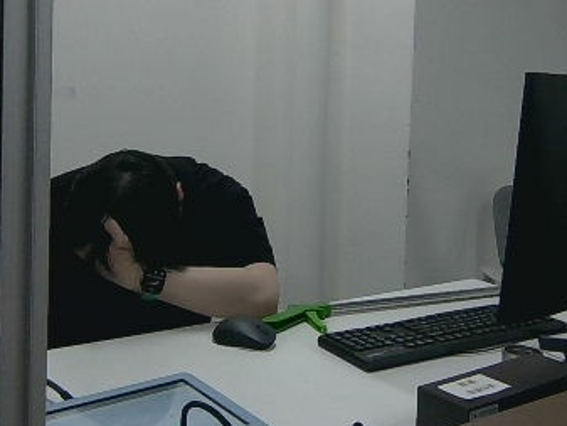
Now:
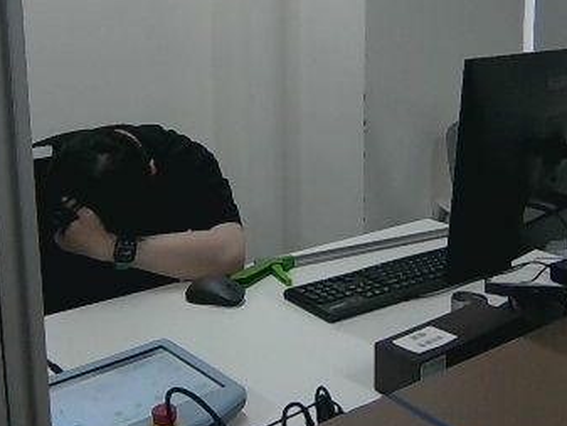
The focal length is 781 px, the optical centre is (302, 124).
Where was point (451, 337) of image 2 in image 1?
[504, 386]
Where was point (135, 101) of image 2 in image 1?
[173, 150]
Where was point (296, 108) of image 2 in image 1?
[338, 164]
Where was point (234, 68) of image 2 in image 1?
[276, 121]
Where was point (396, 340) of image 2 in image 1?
[442, 386]
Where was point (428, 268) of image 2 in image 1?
[475, 323]
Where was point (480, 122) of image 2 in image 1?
[540, 145]
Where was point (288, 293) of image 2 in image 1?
[323, 340]
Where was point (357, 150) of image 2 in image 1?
[399, 209]
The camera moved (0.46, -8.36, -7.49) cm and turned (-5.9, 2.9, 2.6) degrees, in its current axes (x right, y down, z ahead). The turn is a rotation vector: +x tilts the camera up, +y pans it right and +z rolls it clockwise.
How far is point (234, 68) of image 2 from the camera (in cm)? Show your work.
In image 1: (276, 121)
Lens distortion: small
Without the rotation = (276, 121) rotated by (5.9, -2.9, -2.6) degrees = (234, 42)
Disparity in y = 42 - 68 = -26 px
Pixels from centre = 42 - 124 = -82 px
Depth = (focal length × move down - pixels from centre × move ahead) / disparity = (781 × (-8.36) - (-82) × (-7.49)) / (-26) = (-6529.16 - 614.18) / (-26) = -7143.34 / (-26) = 274.7 cm
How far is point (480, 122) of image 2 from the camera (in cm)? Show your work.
In image 1: (540, 145)
Lens distortion: small
Without the rotation = (540, 145) rotated by (5.9, -2.9, -2.6) degrees = (497, 55)
Disparity in y = 55 - 122 = -67 px
Pixels from centre = 55 - 124 = -69 px
Depth = (focal length × move down - pixels from centre × move ahead) / disparity = (781 × (-8.36) - (-69) × (-7.49)) / (-67) = (-6529.16 - 516.81) / (-67) = -7045.97 / (-67) = 105.2 cm
